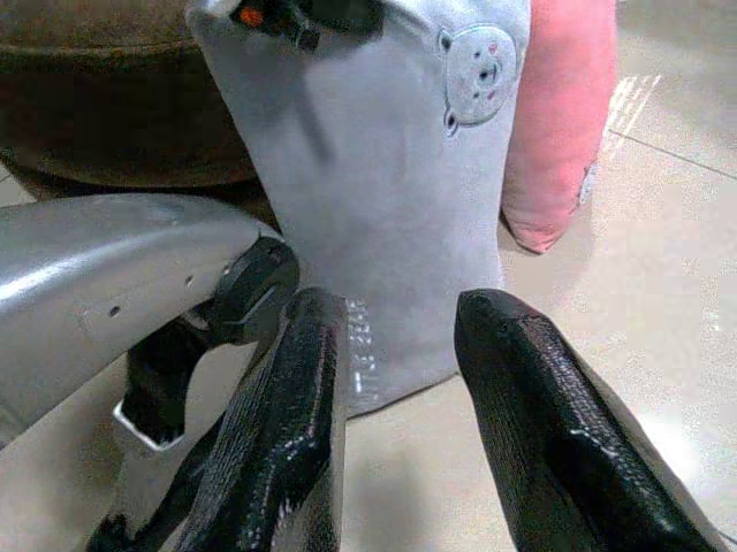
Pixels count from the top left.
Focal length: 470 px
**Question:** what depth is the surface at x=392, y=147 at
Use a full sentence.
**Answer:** The distance between the lens and the surface at x=392, y=147 is 34.6 cm.

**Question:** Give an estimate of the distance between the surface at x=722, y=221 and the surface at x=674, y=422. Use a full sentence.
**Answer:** The distance from the surface at x=722, y=221 to the surface at x=674, y=422 is 34.5 cm.

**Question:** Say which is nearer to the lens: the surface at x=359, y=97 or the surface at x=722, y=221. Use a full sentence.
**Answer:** Of the two, the surface at x=359, y=97 and the surface at x=722, y=221, the one nearest the camera is the surface at x=359, y=97.

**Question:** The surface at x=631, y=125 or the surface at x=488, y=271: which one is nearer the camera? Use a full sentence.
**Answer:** Between the surface at x=631, y=125 and the surface at x=488, y=271, the one more in the foreground is the surface at x=488, y=271.

